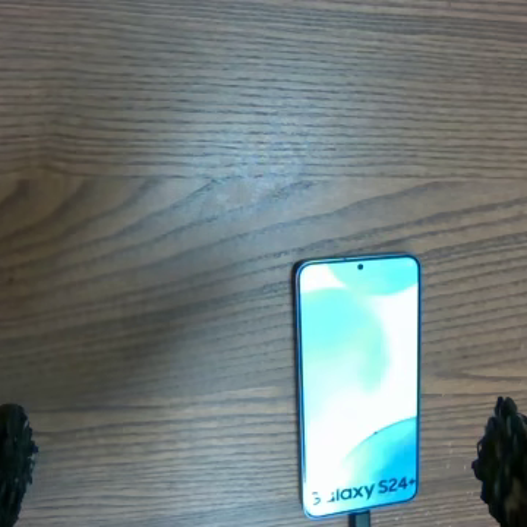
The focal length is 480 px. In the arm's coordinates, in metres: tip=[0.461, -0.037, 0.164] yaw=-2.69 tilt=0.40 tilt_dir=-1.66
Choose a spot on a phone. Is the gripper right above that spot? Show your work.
Phone: at (359, 290)
Where the gripper would land: (195, 290)
Gap right in the image ≈ 0.091 m
Gap up in the image ≈ -0.001 m
Image right, in the arm's axes = (cos(yaw), sin(yaw)) = (cos(-2.69), sin(-2.69)) = (-0.900, -0.436)
Image up, in the arm's axes = (-sin(yaw), cos(yaw)) = (0.436, -0.900)
Move = gap right * image right + gap up * image up = 0.091 * (-0.900, -0.436) + (-0.001) * (0.436, -0.900) = (-0.082, -0.039) m
Target = tip + move = (0.461, -0.037) + (-0.082, -0.039) = (0.379, -0.076) m
Length of the move = sqrt((-0.082)^2 + (-0.039)^2) = 0.091 m
Lined up (within 0.02 m)? 0.091 >= 0.02, so no
